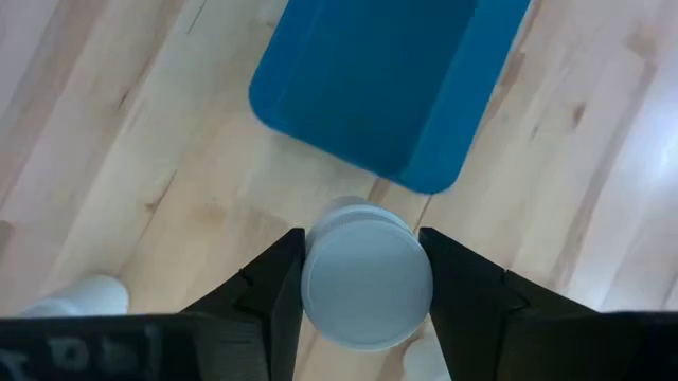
Tell me how far into the scene the round cap near x=316, y=277 sits, measured from the camera. [inches] Digits only.
Answer:
3.4
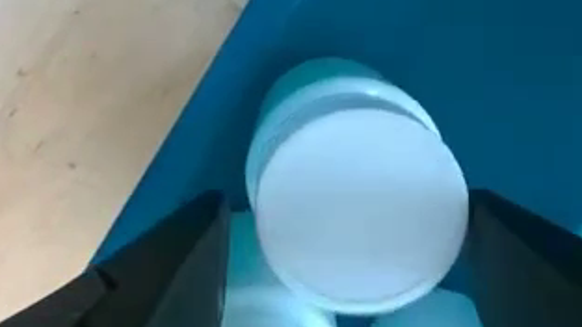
Tell me how far into the scene the white pill bottle near x=357, y=207 sits, measured from the camera. [inches] Digits only.
Answer:
3.9
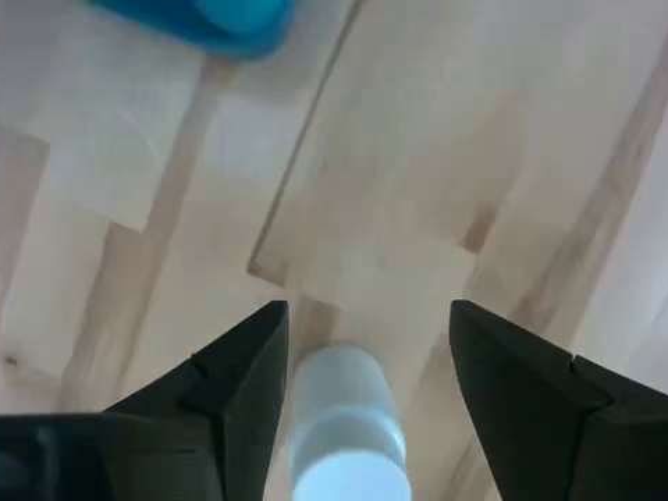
Tell me how far into the scene the white pill bottle near x=343, y=418 sits, measured from the camera. [inches] Digits only.
Answer:
5.6
